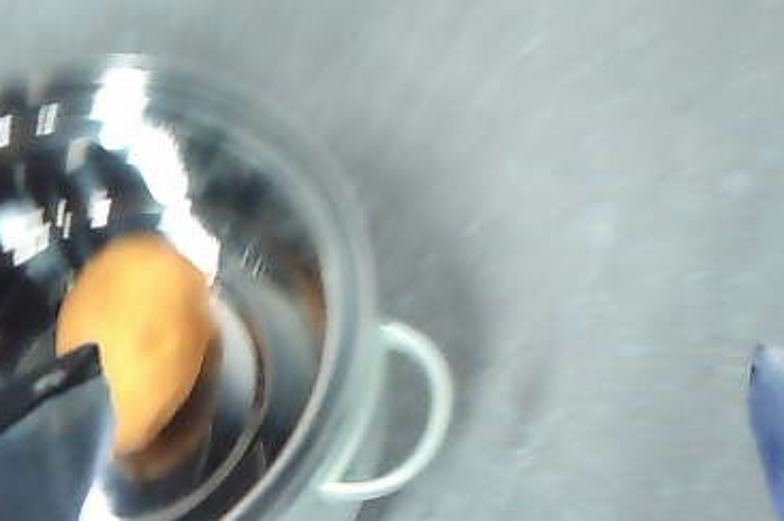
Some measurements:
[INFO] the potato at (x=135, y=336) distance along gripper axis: 9.4 inches
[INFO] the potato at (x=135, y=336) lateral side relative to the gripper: Left
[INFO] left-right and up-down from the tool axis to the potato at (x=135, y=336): Left 4.8 inches, down 5.3 inches
